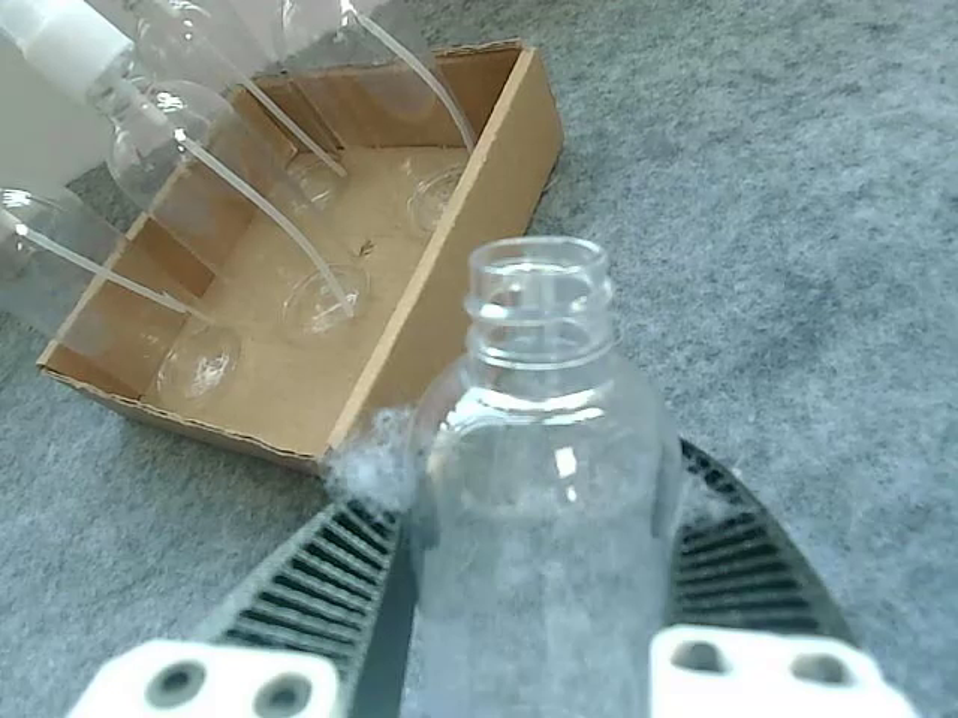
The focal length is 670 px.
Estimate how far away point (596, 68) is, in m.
0.27
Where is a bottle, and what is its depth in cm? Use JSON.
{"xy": [187, 160], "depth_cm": 19.7}
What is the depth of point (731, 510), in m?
0.11
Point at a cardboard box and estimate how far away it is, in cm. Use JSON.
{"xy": [294, 400], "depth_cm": 24.2}
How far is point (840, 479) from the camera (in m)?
0.16
